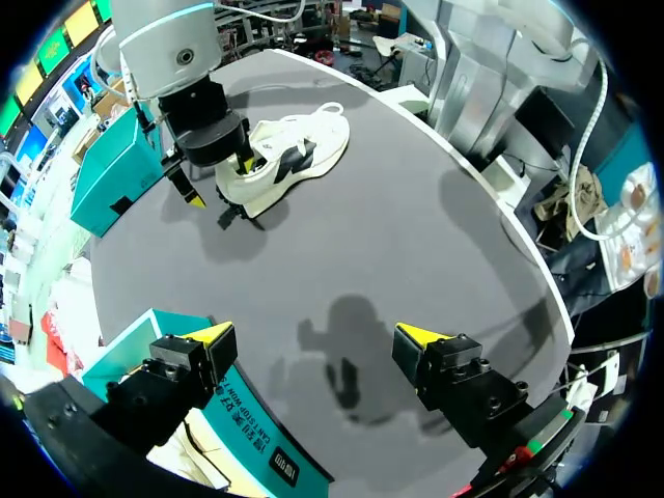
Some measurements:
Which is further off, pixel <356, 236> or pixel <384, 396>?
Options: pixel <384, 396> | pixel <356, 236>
pixel <356, 236>
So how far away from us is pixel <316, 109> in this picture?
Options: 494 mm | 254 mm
494 mm
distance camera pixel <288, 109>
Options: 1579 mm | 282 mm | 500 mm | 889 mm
500 mm
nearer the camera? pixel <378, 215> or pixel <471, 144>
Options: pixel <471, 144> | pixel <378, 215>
pixel <378, 215>
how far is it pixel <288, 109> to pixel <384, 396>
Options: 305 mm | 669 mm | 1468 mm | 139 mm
669 mm
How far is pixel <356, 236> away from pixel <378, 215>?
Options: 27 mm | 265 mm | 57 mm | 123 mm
57 mm
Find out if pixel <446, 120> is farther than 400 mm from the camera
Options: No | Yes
Yes
